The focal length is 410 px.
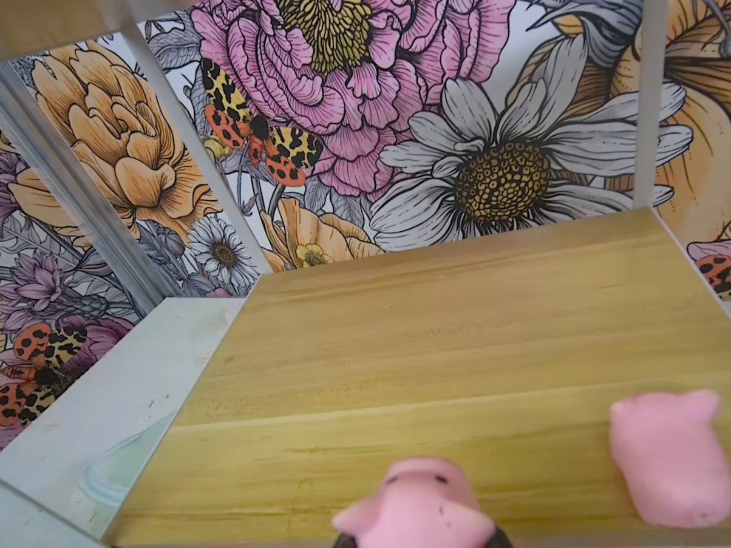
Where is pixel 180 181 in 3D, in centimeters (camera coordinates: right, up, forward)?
(-25.6, 11.7, 63.7)

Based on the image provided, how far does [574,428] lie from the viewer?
0.152 m

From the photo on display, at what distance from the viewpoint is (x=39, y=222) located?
2.218ft

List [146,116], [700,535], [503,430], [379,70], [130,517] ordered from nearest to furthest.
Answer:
[700,535]
[503,430]
[130,517]
[379,70]
[146,116]

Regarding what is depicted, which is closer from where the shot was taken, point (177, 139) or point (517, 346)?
point (517, 346)

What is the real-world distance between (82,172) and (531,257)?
701mm

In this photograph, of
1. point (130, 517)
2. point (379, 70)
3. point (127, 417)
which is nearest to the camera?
point (130, 517)

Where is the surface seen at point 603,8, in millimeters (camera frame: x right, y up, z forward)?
(189, 194, 321)

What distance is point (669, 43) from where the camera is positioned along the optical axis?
12.24 inches

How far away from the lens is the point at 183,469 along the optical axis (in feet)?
0.687

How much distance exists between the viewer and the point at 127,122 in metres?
0.612

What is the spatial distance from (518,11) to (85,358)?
0.752 meters

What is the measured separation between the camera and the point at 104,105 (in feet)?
2.007

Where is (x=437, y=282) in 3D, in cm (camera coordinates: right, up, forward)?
(4.8, -0.7, 26.2)

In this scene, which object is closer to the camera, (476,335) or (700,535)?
(700,535)

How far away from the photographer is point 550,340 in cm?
19.3

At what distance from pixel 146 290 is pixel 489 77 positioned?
0.668 meters

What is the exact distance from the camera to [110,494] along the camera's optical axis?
0.443 meters

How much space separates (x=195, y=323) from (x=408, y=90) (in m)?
0.455

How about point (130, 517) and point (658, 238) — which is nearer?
point (130, 517)

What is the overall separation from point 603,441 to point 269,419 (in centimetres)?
15.9

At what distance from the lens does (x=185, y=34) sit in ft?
1.640

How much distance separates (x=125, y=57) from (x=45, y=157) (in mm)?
227
